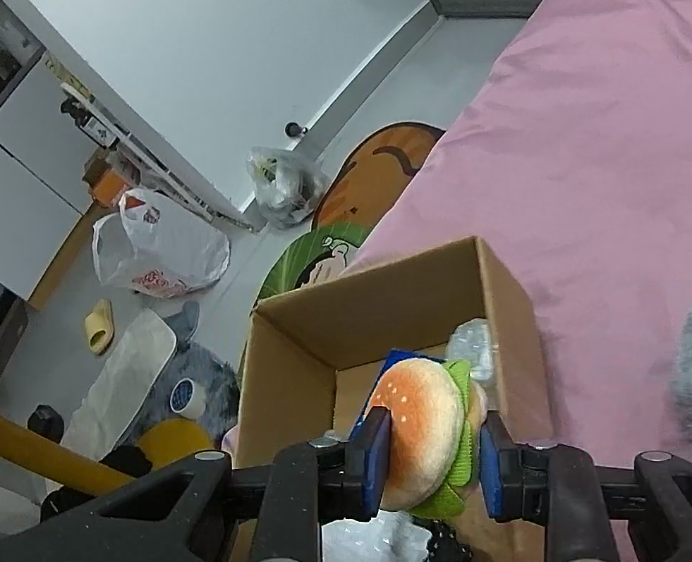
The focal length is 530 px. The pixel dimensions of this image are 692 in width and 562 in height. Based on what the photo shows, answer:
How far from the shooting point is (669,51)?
34.6 cm

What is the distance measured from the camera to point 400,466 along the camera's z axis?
12.4 cm

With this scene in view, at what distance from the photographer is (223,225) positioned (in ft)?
4.826

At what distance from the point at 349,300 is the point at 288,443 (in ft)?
0.306

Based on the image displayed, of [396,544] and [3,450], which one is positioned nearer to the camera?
[396,544]

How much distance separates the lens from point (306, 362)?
0.347 metres

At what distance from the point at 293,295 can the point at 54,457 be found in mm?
814

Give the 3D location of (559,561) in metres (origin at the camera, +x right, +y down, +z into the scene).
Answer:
(0.026, 0.036, 0.056)

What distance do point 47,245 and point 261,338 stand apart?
2.154 m

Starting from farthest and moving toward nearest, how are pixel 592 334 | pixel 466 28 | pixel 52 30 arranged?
pixel 466 28 > pixel 52 30 > pixel 592 334

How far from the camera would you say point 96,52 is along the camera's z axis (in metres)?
0.980

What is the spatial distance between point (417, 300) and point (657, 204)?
170 mm

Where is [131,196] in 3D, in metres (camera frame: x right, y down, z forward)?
(-0.506, -0.196, 1.152)

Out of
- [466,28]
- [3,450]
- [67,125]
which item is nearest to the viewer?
[3,450]

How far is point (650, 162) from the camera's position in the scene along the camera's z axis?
31.3 centimetres

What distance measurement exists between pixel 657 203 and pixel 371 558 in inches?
10.98

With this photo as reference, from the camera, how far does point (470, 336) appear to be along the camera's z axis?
11.00 inches

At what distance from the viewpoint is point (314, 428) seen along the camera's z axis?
330 millimetres

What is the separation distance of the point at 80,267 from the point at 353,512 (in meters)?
2.259

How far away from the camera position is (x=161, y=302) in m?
1.451

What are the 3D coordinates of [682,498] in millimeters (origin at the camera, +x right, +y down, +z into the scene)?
(51, 34, 64)

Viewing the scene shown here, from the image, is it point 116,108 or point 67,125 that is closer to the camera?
point 116,108

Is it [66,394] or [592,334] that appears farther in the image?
[66,394]
